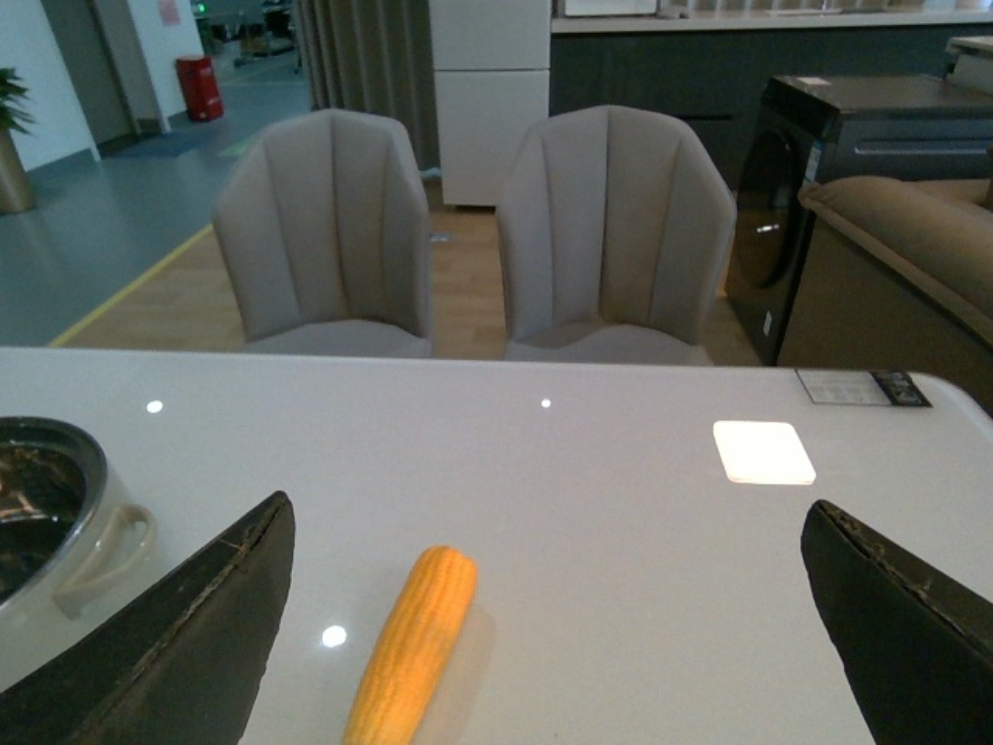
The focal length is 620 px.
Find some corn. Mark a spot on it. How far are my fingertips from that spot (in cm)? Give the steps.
Where the fingertips would meet: at (545, 518), depth ≈ 10.0 cm
Corn: at (415, 643), depth ≈ 41.0 cm
Ahead = object depth - fingertip depth = 41.0 - 10.0 = 31.0 cm
Right of the fingertips ≈ -6.2 cm
Down from the fingertips ≈ 15.3 cm
Straight-line distance = √(ahead² + right² + down²) = √(31.0² + (-6.2)² + 15.3²) = 35.1 cm
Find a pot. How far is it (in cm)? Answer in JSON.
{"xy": [78, 547], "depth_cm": 37.1}
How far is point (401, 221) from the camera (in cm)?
121.0
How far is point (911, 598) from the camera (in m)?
0.077
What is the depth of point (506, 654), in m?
0.453
